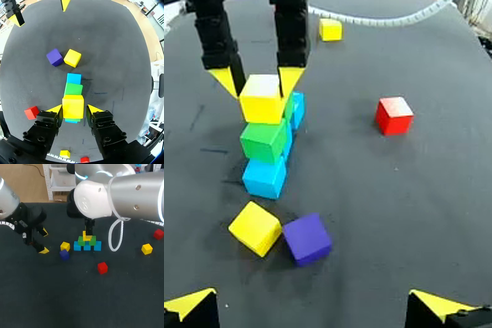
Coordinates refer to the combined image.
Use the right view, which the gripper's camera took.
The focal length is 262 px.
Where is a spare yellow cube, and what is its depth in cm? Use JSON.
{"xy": [256, 228], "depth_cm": 20.3}
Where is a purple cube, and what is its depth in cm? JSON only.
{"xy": [308, 239], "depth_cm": 20.0}
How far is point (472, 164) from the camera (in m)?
0.264
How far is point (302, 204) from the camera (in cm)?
24.4
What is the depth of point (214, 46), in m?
0.160
